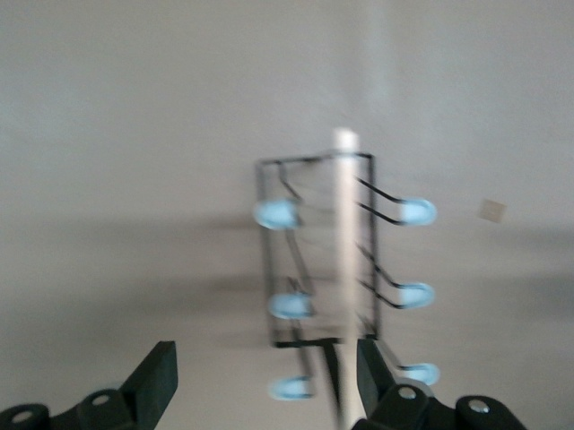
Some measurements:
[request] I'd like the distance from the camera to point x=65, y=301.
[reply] roughly 41.6 centimetres
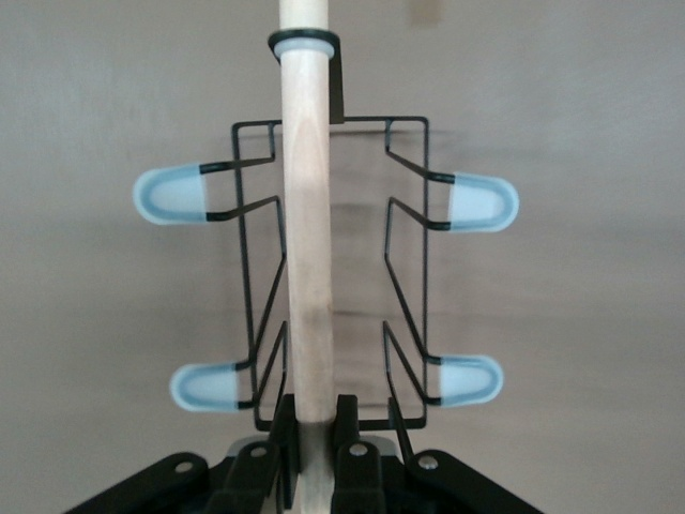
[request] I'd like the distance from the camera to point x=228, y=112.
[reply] roughly 31.5 centimetres
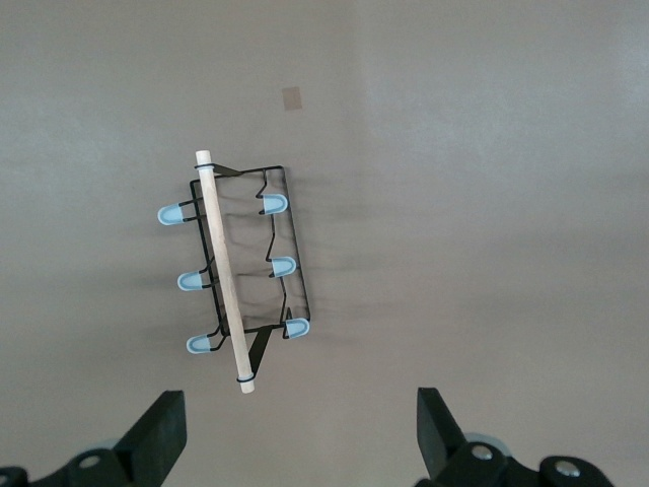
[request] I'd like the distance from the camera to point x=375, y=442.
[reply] roughly 61.1 centimetres
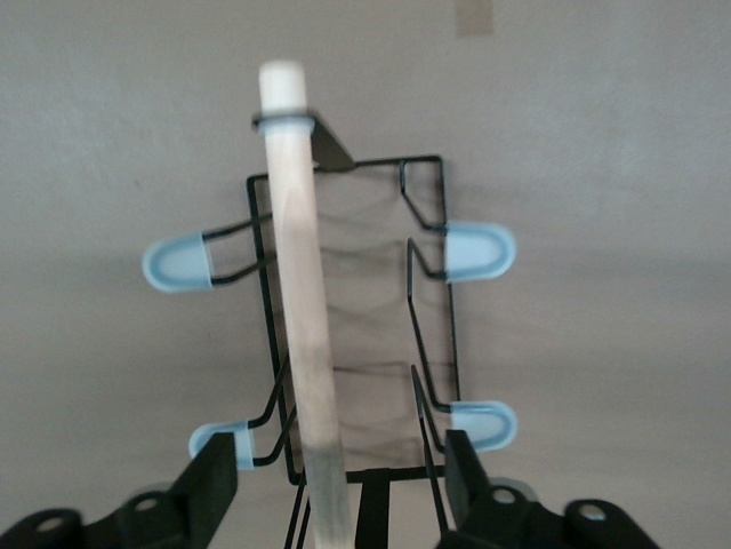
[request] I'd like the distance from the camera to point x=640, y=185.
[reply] roughly 28.8 centimetres
